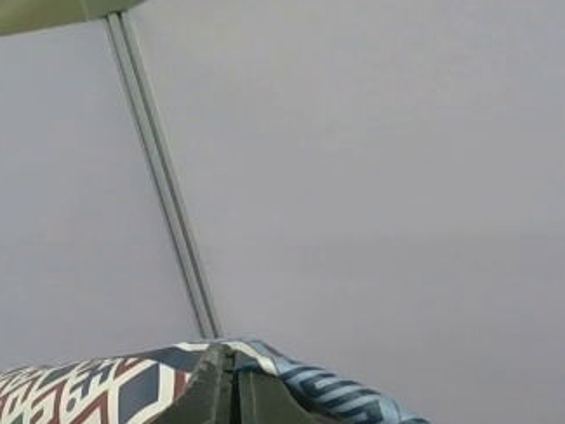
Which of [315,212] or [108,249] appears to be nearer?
[315,212]

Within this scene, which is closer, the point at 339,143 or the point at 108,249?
the point at 339,143

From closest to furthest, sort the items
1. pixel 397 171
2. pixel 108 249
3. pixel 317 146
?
1. pixel 397 171
2. pixel 317 146
3. pixel 108 249

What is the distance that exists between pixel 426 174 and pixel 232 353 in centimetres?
63.3

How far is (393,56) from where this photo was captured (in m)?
0.724

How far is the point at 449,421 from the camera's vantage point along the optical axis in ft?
2.691

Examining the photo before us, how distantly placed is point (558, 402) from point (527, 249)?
0.171m

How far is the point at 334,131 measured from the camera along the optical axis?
31.86 inches

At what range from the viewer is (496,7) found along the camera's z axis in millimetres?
636

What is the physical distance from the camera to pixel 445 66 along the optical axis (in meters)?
0.686

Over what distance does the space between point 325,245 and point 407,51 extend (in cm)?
27.2

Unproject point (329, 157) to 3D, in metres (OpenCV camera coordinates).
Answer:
(0.055, -0.064, 0.826)

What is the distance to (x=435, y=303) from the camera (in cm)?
78.2

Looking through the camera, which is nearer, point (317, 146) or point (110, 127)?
point (317, 146)

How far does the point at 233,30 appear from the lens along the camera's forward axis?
87.3 centimetres

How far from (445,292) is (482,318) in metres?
0.049

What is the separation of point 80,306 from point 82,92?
30.9 cm

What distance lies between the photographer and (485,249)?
71.5 cm

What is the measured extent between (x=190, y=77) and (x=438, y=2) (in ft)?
1.304

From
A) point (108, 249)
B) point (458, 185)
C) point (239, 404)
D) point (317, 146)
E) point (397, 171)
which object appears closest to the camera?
point (239, 404)

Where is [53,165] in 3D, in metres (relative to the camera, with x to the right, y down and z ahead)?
(-0.324, -0.065, 0.946)

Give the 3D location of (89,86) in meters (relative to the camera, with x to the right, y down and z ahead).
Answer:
(-0.281, -0.182, 0.988)

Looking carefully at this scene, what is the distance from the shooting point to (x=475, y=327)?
2.474 feet
